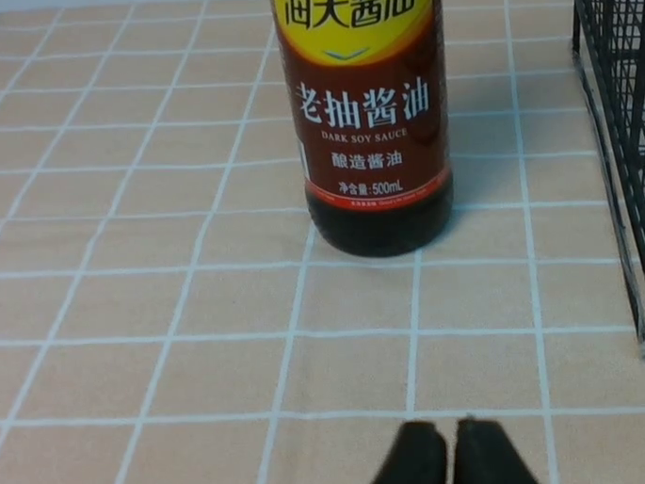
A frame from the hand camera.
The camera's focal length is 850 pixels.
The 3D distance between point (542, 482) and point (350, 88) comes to 6.1 inches.
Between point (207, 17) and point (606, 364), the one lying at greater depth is point (207, 17).
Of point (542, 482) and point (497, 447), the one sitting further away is point (542, 482).
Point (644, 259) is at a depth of 11.4 inches.
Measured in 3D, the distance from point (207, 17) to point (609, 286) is 13.4 inches.
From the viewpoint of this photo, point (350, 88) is 12.5 inches away.
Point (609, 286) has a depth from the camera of 13.2 inches.
